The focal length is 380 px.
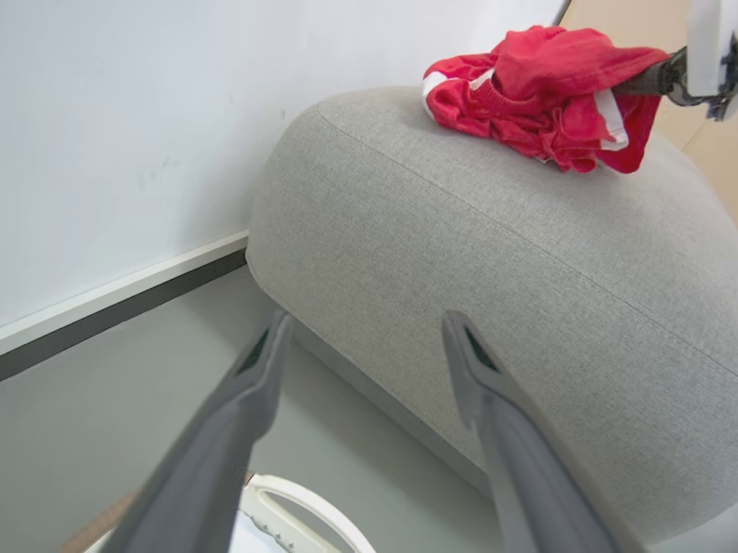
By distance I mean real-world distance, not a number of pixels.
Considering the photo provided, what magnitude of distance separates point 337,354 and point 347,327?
0.216 feet

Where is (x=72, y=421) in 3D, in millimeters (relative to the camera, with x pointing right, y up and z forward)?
(-326, -159, 386)

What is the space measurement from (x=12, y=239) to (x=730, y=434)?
63.8cm

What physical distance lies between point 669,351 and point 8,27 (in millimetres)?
550

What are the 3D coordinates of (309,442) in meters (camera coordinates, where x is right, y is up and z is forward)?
(-0.075, -0.209, 0.461)

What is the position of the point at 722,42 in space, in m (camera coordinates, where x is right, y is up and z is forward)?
(0.248, 0.164, 0.260)

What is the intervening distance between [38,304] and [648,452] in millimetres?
607

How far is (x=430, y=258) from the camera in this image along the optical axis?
0.34 m

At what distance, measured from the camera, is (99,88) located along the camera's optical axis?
0.33 metres

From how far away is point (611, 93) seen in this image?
323 mm

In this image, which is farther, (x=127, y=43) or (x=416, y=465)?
(x=416, y=465)

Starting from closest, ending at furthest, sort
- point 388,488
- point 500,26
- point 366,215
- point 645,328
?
point 645,328
point 366,215
point 388,488
point 500,26

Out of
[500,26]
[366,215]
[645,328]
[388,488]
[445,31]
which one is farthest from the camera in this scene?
[500,26]

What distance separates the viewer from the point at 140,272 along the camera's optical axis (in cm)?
48.6

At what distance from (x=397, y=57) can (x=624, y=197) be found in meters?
0.51

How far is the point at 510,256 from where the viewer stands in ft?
1.04

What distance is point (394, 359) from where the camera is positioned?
39.4cm

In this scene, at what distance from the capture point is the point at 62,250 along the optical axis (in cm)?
38.5

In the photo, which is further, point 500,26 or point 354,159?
point 500,26

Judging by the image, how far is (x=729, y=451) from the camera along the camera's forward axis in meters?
0.28

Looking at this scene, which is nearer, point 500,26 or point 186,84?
point 186,84

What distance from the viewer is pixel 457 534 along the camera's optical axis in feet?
1.40

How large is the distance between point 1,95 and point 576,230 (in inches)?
18.78
